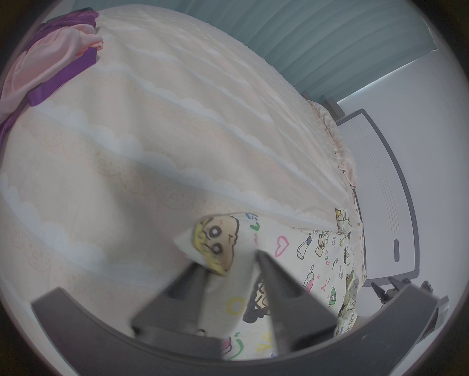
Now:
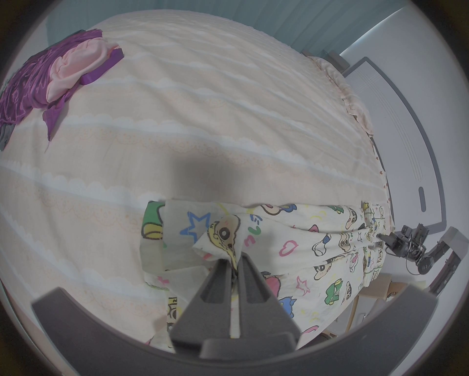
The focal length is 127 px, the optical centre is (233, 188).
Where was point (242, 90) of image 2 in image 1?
[254, 169]
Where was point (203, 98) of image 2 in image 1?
[193, 196]
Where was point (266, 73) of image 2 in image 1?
[280, 132]
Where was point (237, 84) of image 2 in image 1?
[248, 157]
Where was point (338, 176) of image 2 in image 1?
[329, 264]
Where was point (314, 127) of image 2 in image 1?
[318, 211]
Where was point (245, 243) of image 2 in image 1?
moved
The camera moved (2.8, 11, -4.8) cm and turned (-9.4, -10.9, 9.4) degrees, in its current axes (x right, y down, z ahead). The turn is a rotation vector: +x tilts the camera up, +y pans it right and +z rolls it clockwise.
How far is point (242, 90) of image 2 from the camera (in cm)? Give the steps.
Same point in image 1: (254, 169)
Lens distortion: too large to triangulate
Estimated depth ≈ 17.2 cm
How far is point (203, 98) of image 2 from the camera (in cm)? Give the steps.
Same point in image 1: (193, 196)
Lens distortion: too large to triangulate
Estimated depth ≈ 14.0 cm
